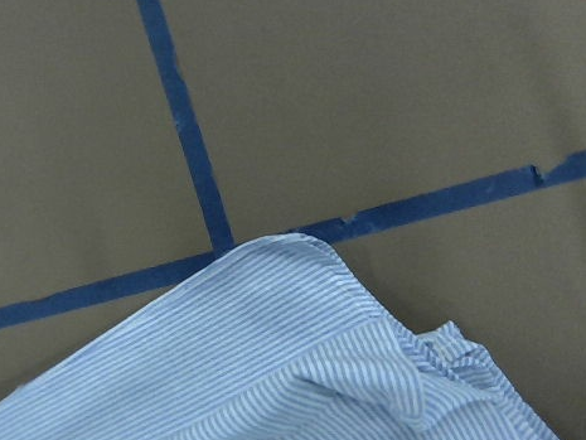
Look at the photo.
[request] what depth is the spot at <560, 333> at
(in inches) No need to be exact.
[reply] It's 9 in away.
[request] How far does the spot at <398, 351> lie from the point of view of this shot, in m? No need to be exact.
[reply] I'd estimate 0.22 m.
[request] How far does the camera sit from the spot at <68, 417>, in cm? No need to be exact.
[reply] 25 cm from the camera.
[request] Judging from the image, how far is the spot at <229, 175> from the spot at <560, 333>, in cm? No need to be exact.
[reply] I get 14 cm.
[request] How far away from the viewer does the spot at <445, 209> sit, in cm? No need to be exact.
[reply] Close to 23 cm.
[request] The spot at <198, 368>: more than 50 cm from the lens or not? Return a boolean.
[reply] false
